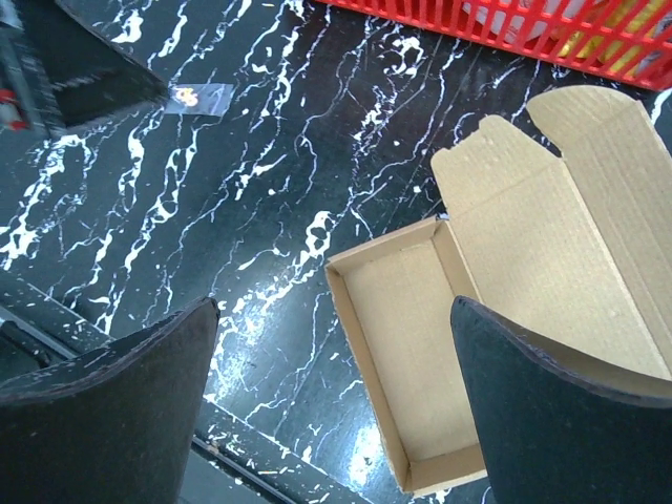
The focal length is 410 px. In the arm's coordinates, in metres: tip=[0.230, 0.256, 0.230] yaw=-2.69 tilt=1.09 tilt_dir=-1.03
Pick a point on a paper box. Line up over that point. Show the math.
Paper box: pixel (394, 347)
Going straight down, the gripper lands at: (383, 329)
Error right in the picture ≈ 0.008 m
Error up in the picture ≈ -0.015 m
Picture right, in the arm's axes = (cos(yaw), sin(yaw)) = (cos(-2.69), sin(-2.69)) = (-0.900, -0.436)
Picture up, in the arm's axes = (-sin(yaw), cos(yaw)) = (0.436, -0.900)
Move = error right * picture right + error up * picture up = 0.008 * (-0.900, -0.436) + (-0.015) * (0.436, -0.900) = (-0.014, 0.010) m
New position = tip + move = (0.230, 0.256) + (-0.014, 0.010) = (0.216, 0.266) m
Length of the move = sqrt((-0.014)^2 + 0.010^2) = 0.017 m
Already lined up (within 0.02 m)? 0.017 < 0.02, so yes
